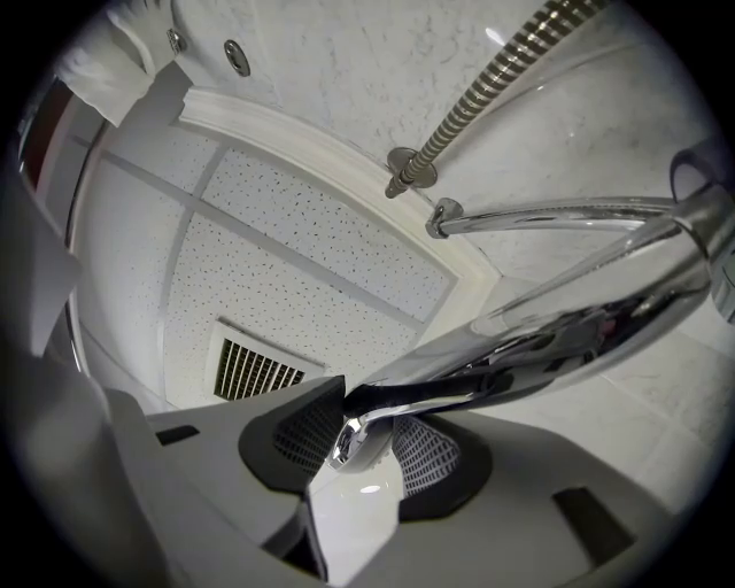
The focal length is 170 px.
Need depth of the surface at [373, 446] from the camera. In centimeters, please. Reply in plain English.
About 10.0 centimeters.
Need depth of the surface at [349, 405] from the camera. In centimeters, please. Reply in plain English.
About 9.7 centimeters.
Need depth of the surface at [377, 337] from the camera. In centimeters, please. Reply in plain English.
About 38.7 centimeters.
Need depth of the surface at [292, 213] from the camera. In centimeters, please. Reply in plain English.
About 28.2 centimeters.
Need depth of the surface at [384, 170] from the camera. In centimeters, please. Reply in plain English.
About 23.8 centimeters.
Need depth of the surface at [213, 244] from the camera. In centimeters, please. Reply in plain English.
About 25.7 centimeters.
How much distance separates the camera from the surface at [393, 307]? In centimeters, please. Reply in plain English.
The surface at [393, 307] sits about 37.7 centimeters away.
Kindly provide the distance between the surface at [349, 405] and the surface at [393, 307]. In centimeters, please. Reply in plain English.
roughly 29.0 centimeters
